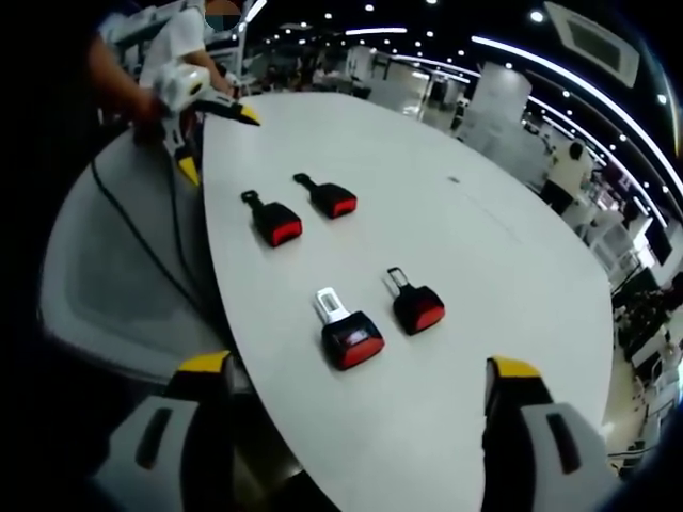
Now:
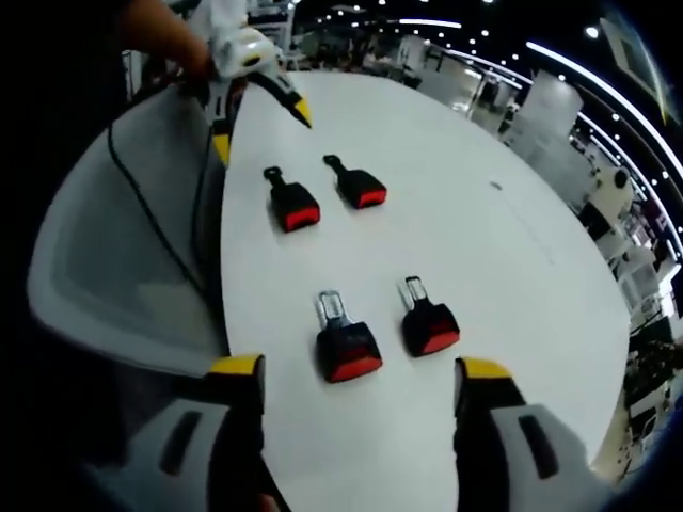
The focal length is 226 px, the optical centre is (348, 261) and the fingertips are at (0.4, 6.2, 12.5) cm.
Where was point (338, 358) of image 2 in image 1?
[345, 347]
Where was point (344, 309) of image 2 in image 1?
[340, 303]
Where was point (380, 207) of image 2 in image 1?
[353, 214]
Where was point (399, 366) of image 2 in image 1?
[398, 345]
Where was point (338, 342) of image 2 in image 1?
[342, 333]
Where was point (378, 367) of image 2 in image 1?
[381, 348]
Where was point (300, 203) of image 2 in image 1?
[282, 219]
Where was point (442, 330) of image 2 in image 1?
[428, 308]
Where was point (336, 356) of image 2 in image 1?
[343, 345]
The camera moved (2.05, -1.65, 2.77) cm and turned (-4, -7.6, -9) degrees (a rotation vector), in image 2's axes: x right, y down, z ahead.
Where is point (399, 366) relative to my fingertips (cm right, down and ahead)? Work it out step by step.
Match in image 1: (398, 345)
Lens distortion: too large to triangulate
Depth by eye: about 19.6 cm
Right of the camera: about 4.9 cm
Down from the camera: about 10.1 cm
From the fingertips = (right, down, depth) - fingertips = (4.9, 10.1, 19.6) - (0.4, 6.2, 12.5) = (4.5, 3.9, 7.1) cm
Would closing now pinch that exact spot? no
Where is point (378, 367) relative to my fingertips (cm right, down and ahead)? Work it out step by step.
Match in image 1: (381, 348)
Lens distortion: too large to triangulate
Depth by eye: about 17.8 cm
Right of the camera: about 2.6 cm
Down from the camera: about 9.2 cm
From the fingertips = (right, down, depth) - fingertips = (2.6, 9.2, 17.8) - (0.4, 6.2, 12.5) = (2.2, 3.0, 5.3) cm
Would closing now pinch that exact spot? no
